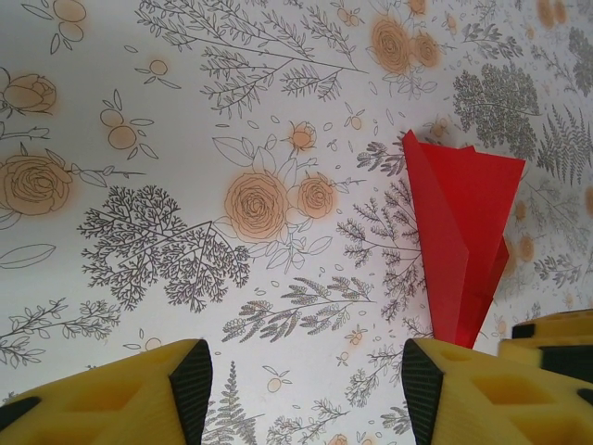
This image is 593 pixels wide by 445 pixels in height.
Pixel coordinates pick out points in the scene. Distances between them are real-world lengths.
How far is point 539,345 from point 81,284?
0.253 meters

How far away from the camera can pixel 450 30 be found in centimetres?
32.2

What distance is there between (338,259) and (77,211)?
15.0cm

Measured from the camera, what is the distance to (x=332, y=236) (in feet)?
0.776

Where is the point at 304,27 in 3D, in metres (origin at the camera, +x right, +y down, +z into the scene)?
(0.003, -0.129, 0.236)

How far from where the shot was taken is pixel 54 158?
0.159m

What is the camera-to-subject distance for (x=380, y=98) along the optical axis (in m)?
0.268

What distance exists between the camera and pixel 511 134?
365mm

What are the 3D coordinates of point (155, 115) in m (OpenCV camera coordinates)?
(-0.074, -0.055, 0.183)

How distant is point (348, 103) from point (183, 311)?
17.3 cm

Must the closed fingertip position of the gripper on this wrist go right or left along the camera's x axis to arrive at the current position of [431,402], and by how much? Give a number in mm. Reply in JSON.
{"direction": "right", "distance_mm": 26}

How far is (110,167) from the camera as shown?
0.171m

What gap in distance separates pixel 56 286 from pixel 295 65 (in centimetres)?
18.1

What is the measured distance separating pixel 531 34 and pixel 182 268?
451 millimetres

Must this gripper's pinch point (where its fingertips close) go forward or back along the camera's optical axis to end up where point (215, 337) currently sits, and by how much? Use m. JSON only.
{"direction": "forward", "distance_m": 0.098}

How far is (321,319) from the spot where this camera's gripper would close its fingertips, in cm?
13.8

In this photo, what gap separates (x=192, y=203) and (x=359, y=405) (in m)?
0.171

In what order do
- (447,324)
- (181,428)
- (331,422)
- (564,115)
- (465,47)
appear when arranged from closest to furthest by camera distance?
(181,428) < (331,422) < (447,324) < (465,47) < (564,115)

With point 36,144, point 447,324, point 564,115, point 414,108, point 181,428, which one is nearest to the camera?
point 181,428

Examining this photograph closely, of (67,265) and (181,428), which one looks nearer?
(181,428)

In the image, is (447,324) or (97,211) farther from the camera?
(447,324)

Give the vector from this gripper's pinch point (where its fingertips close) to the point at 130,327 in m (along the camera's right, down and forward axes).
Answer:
(-0.083, 0.015, 0.077)

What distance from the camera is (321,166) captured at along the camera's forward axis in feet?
0.773

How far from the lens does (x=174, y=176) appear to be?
0.187 meters

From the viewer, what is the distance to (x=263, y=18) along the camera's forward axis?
0.723ft

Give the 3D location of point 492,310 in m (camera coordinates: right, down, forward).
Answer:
(0.175, 0.079, 0.326)

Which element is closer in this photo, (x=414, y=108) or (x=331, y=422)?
(x=331, y=422)
